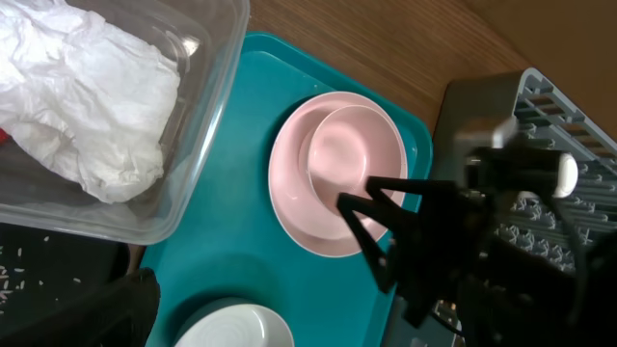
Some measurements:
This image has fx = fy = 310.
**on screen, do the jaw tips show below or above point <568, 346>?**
Above.

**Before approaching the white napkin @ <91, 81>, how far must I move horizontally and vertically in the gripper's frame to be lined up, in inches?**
6.4 inches left / 1.3 inches up.

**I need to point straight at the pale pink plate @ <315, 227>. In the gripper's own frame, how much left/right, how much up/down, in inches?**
0.3 inches right / 5.6 inches down.

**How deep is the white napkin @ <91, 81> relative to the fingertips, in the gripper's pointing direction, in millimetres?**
Approx. 166 millimetres.

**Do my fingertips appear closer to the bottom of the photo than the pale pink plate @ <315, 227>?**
Yes.

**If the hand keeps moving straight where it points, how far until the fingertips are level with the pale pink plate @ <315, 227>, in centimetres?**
Approx. 22.8 centimetres.

